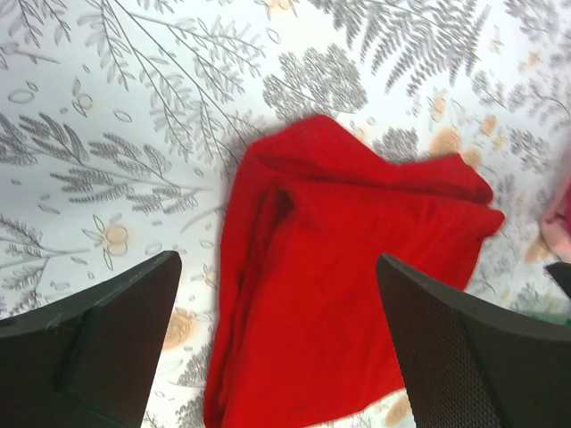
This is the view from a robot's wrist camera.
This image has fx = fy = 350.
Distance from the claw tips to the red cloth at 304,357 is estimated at 0.125 m.
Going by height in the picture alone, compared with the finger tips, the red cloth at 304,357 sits lower.
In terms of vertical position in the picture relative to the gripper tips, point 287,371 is further down.
